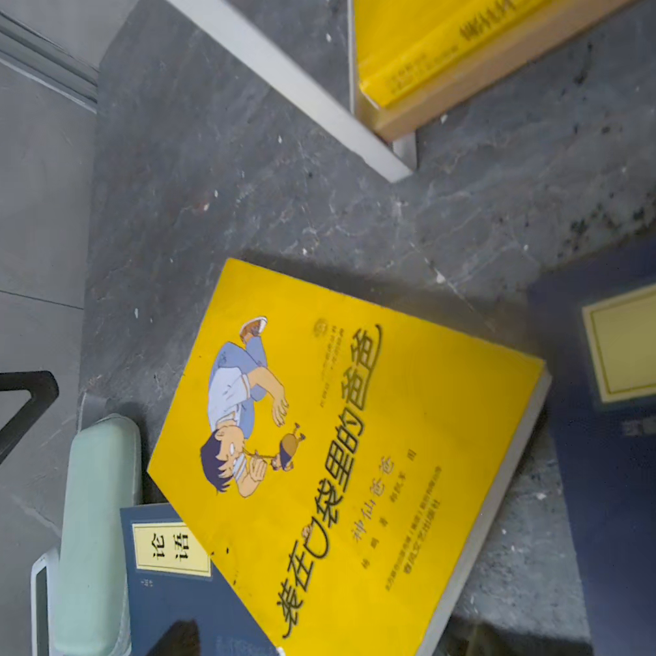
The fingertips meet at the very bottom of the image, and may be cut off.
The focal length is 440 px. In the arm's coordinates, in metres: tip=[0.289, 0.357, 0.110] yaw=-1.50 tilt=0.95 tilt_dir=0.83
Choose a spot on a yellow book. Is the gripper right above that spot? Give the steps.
Yellow book: at (348, 427)
Where the gripper would land: (506, 567)
Gap right in the picture: about -0.054 m
Gap up in the picture: about 0.051 m
Picture right, in the arm's axes = (cos(yaw), sin(yaw)) = (cos(-1.50), sin(-1.50)) = (0.071, -0.997)
Picture up, in the arm's axes = (-sin(yaw), cos(yaw)) = (0.997, 0.071)
Move = gap right * picture right + gap up * picture up = -0.054 * (0.071, -0.997) + 0.051 * (0.997, 0.071) = (0.047, 0.057) m
Goal = tip + move = (0.289, 0.357) + (0.047, 0.057) = (0.336, 0.414) m
Length of the move = sqrt(0.047^2 + 0.057^2) = 0.074 m
Lined up (within 0.02 m)? 0.074 >= 0.02, so no
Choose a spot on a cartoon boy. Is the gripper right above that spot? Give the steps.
Cartoon boy: at (243, 381)
Where the gripper would land: (506, 567)
Gap right in the picture: about -0.131 m
Gap up in the picture: about 0.080 m
Picture right, in the arm's axes = (cos(yaw), sin(yaw)) = (cos(-1.50), sin(-1.50)) = (0.071, -0.997)
Picture up, in the arm's axes = (-sin(yaw), cos(yaw)) = (0.997, 0.071)
Move = gap right * picture right + gap up * picture up = -0.131 * (0.071, -0.997) + 0.080 * (0.997, 0.071) = (0.070, 0.136) m
Goal = tip + move = (0.289, 0.357) + (0.070, 0.136) = (0.359, 0.493) m
Length of the move = sqrt(0.070^2 + 0.136^2) = 0.153 m
Lined up (within 0.02 m)? 0.153 >= 0.02, so no
